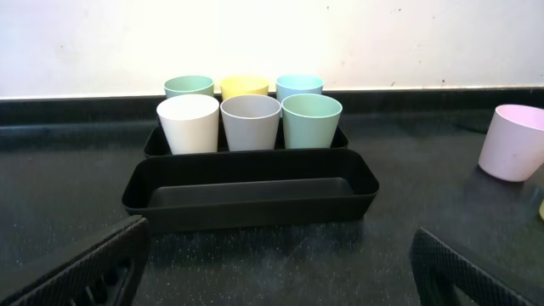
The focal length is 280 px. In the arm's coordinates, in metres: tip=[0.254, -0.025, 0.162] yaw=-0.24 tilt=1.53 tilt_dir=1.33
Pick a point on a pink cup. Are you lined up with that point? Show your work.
Pink cup: at (513, 141)
Where the gripper would land if lowered straight down: below the picture
Error right in the picture ~ 0.288 m
Error up in the picture ~ 0.249 m
Picture right, in the arm's axes = (cos(yaw), sin(yaw)) = (cos(-0.24), sin(-0.24)) = (0.971, -0.238)
Picture up, in the arm's axes = (-sin(yaw), cos(yaw)) = (0.238, 0.971)
Move = error right * picture right + error up * picture up = 0.288 * (0.971, -0.238) + 0.249 * (0.238, 0.971) = (0.339, 0.173) m
Target = tip + move = (0.254, -0.025) + (0.339, 0.173) = (0.593, 0.148) m
Distance to move = sqrt(0.339**2 + 0.173**2) = 0.381 m
Lined up (within 0.02 m)? 0.381 >= 0.02, so no
